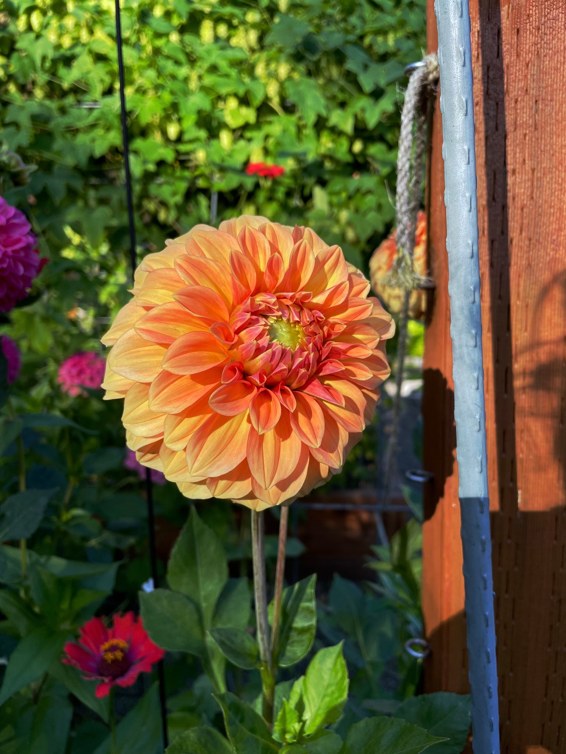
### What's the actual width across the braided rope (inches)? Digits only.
0.4

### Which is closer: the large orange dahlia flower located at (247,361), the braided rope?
large orange dahlia flower

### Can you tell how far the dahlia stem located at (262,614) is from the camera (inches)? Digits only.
17.0

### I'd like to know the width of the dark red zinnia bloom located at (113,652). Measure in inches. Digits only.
2.7

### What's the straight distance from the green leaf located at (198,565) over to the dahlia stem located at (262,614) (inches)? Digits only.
4.5

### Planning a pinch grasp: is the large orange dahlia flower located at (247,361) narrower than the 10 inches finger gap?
Yes.

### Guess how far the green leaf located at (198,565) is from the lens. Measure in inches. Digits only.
21.1

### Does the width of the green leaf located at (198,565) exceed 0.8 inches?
Yes.

